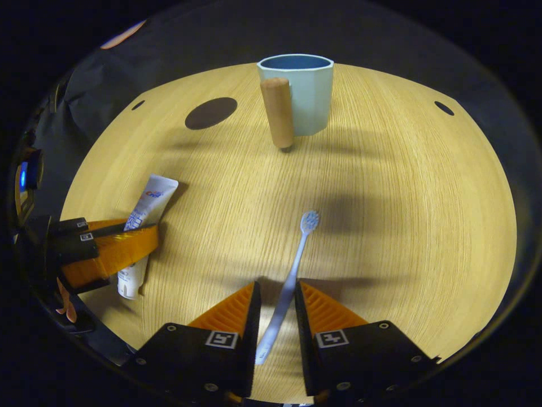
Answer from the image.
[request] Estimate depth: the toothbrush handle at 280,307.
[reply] 13.0 centimetres
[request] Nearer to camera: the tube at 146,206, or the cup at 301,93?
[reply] the cup
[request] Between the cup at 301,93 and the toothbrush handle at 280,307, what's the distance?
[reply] 21.6 centimetres
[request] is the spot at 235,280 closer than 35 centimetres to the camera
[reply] yes
